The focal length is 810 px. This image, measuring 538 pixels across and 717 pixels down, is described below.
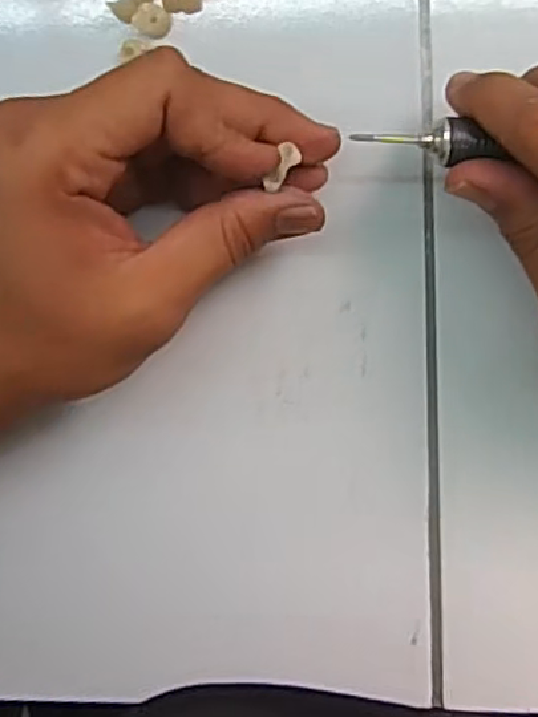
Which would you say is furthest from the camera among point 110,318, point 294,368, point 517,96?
point 294,368

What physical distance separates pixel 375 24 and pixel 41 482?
0.210 metres

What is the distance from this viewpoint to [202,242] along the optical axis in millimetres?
255

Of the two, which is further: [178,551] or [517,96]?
[178,551]

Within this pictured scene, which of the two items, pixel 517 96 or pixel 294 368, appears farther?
pixel 294 368

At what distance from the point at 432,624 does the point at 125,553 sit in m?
0.119

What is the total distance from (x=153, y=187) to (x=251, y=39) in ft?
0.214

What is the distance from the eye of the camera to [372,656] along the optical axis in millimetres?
337

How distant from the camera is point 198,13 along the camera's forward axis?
0.281 metres

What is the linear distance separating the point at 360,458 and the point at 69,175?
0.157m

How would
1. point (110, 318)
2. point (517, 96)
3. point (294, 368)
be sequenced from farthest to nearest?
1. point (294, 368)
2. point (110, 318)
3. point (517, 96)

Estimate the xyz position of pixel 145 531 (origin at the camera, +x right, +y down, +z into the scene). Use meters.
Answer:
(-0.047, 0.063, 0.331)

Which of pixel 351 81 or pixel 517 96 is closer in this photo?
pixel 517 96

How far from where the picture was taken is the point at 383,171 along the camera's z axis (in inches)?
11.33

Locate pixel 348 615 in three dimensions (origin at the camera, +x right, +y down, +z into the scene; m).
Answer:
(0.031, 0.096, 0.336)

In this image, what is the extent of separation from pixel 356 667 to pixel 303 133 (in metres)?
0.206

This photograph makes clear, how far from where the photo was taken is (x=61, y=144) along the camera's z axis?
8.68 inches

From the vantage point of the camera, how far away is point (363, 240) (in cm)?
29.6

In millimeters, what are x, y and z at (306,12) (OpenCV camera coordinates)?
(13, -126, 280)

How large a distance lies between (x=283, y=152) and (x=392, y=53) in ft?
0.211

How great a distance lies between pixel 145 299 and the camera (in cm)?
24.9

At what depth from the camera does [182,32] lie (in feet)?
0.927

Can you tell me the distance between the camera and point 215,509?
33.2 cm
